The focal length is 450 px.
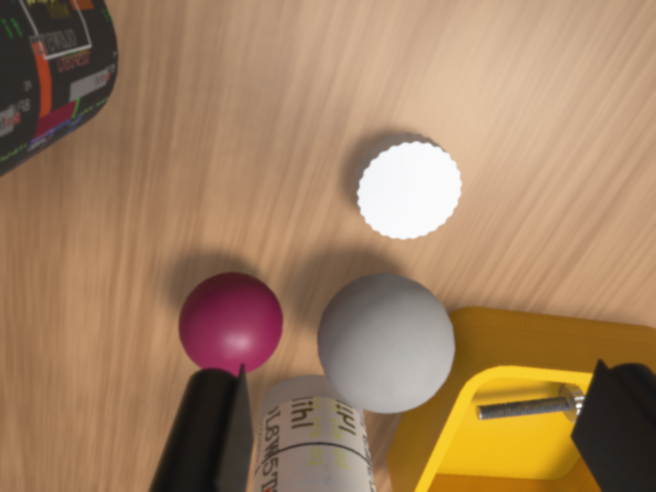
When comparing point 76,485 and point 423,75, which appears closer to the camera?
point 423,75

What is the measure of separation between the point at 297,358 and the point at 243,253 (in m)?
0.067

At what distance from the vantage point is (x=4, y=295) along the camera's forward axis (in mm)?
198

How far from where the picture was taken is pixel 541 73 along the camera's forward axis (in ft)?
0.540

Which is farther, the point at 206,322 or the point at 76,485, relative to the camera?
the point at 76,485

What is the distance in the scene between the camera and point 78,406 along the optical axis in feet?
0.770

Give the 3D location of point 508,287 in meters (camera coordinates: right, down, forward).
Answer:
(0.086, 0.020, 0.213)

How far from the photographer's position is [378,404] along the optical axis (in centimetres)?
16.7

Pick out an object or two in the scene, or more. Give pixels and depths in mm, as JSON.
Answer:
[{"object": "cap", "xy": [406, 185], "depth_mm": 169}, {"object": "ball", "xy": [385, 343], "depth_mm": 159}, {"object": "bolt", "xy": [563, 403], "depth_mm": 235}, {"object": "tray", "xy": [515, 440], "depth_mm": 267}]

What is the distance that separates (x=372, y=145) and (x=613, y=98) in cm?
9.4

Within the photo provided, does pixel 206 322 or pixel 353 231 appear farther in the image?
pixel 353 231

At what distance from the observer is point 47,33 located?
106mm

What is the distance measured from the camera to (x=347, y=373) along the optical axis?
0.542 feet

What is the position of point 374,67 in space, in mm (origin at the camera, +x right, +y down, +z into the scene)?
(17, -64, 160)

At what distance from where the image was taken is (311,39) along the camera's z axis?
15.4 cm

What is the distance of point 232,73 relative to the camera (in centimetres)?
15.8

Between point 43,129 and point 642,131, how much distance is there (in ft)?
0.685

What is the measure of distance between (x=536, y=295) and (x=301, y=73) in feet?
0.496
